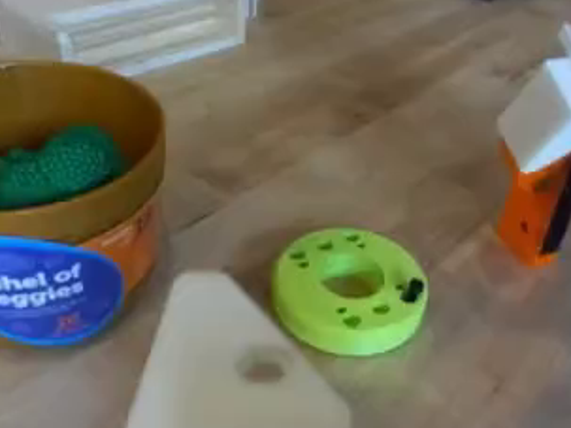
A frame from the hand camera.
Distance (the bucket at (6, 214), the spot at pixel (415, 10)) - 24 inches.
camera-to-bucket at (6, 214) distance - 11 inches.
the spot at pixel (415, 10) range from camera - 31 inches.
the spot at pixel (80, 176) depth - 12 inches.
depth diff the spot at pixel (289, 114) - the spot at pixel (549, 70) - 10 inches.
